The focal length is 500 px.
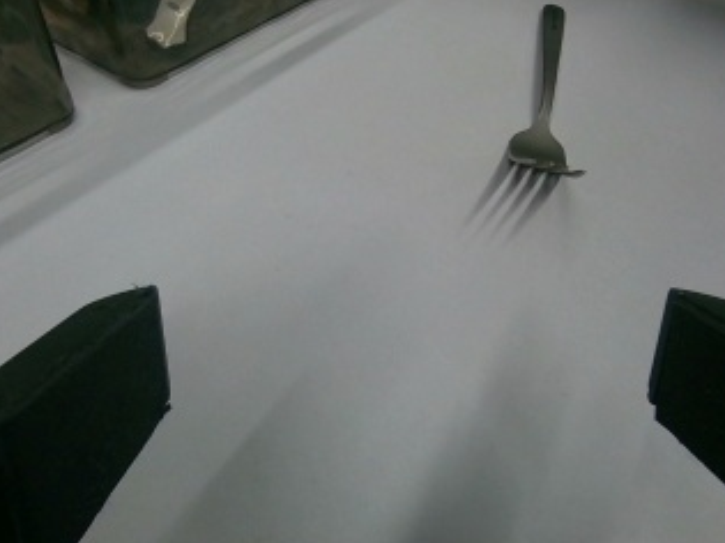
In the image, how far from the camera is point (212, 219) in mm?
161

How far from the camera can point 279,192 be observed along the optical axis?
17.3 cm

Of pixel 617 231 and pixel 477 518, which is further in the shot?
pixel 617 231

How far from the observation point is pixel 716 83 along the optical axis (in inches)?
10.25

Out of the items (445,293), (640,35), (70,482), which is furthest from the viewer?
(640,35)

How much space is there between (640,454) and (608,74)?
19.9 centimetres

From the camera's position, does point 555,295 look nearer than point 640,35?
Yes

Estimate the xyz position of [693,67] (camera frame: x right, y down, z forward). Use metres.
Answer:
(0.180, -0.110, 0.268)

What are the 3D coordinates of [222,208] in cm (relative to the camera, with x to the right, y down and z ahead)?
(-4.6, -2.1, 16.5)

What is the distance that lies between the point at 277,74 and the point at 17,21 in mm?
96

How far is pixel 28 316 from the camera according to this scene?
13.3 centimetres

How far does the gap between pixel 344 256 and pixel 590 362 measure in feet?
0.26

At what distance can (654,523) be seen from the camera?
0.389 feet

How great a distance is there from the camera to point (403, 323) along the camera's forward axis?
14.6 centimetres

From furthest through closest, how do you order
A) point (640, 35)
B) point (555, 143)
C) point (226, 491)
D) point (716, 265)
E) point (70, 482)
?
point (640, 35) → point (555, 143) → point (716, 265) → point (226, 491) → point (70, 482)

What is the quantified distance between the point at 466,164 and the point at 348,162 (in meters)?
0.05

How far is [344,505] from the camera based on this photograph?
0.11 m

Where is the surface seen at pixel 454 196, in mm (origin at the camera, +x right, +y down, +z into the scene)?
(33, -27, 182)

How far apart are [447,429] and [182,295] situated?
0.268 feet

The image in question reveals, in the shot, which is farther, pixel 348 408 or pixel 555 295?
pixel 555 295

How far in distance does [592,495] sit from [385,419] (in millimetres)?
53

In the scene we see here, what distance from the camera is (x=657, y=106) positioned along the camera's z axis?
0.784 feet

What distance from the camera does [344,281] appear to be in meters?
0.15
